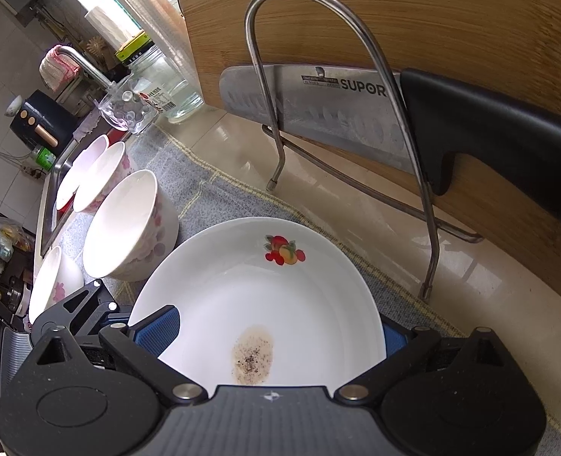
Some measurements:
Work out how much farther pixel (315, 175) lies from the camera than pixel (468, 211) does. (in metres) Format: JSON

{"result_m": 0.122}

How far is pixel (188, 100) from me, looking through this camera in metres? Format: JSON

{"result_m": 0.368}

pixel (84, 239) further from lens than pixel (351, 121)
Format: JSON

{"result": true}

